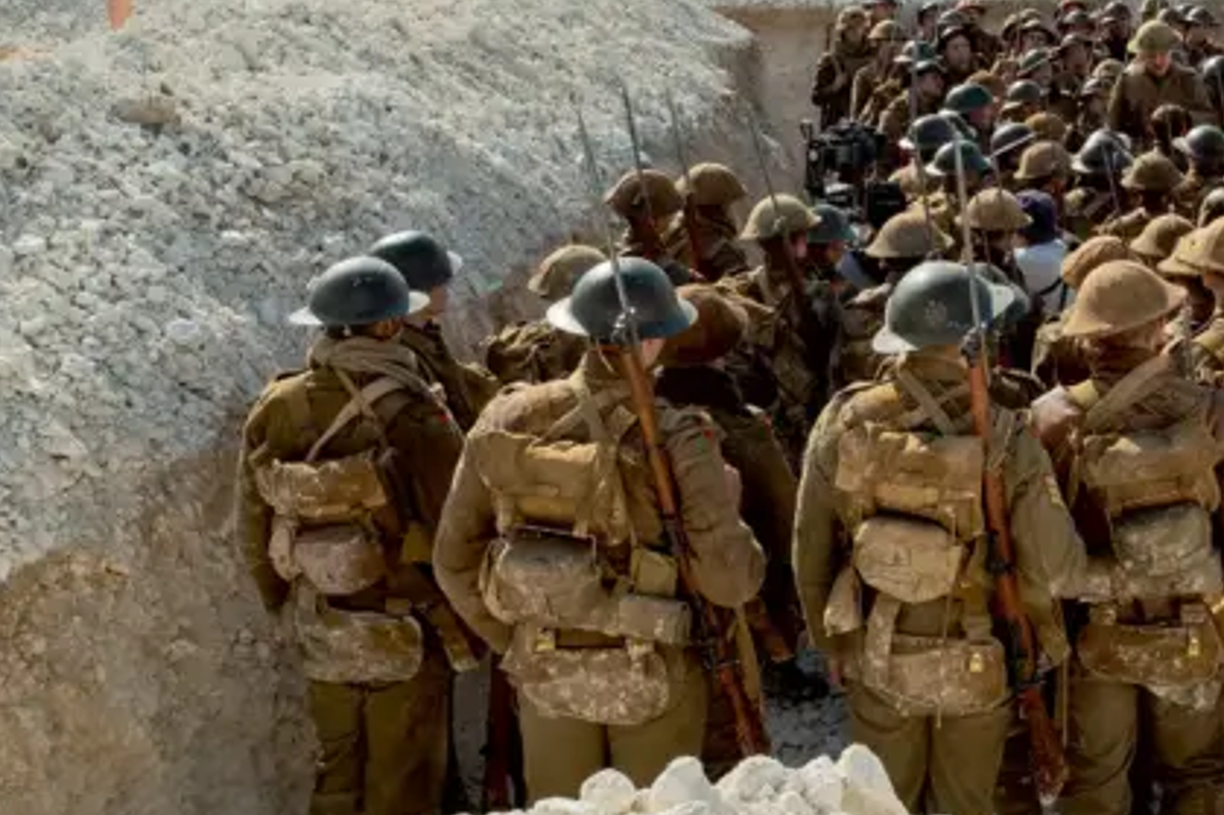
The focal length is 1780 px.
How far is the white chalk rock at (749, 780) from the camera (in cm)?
480.7
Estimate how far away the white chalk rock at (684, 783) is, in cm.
456.2
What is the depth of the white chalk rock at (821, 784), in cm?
482.8
